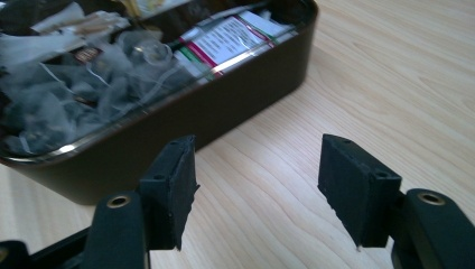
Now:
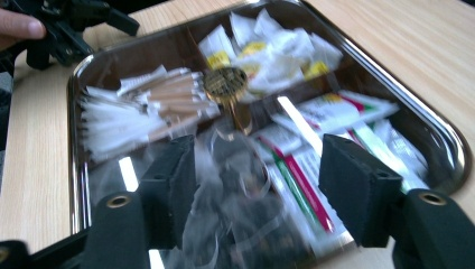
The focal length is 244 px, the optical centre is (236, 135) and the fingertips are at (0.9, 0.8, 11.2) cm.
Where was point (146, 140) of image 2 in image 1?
[62, 51]
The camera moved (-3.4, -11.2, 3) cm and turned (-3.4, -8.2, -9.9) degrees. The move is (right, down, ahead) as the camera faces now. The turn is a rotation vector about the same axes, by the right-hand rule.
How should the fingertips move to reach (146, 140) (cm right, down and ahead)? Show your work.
Match in image 1: (62, 51)
Lens distortion: small
With the camera's turn undone = (62, 51) rotated by (3.4, 8.2, 9.9) degrees = (123, 18)
Shift in y = 18 - 140 = -122 px
Pixels from centre = 18 - 135 = -117 px
Depth = (focal length · move down - pixels from centre · move ahead) / shift = (244 · (-11.2) - (-117) · 3) / (-122) = (-2732.8 - (-351)) / (-122) = -2381.8 / (-122) = 19.5 cm
Right of the camera = (x - centre x) · depth / focal length = (146 - 236) · 19.5 / 244 = -7.2 cm
Down from the camera = (y - centre y) · depth / focal length = (140 - 135) · 19.5 / 244 = 0.4 cm
From the fingertips = (right, down, depth) - fingertips = (-7.2, 0.4, 19.5) - (0.9, 0.8, 11.2) = (-8.1, -0.4, 8.3) cm
Between the fingers? no
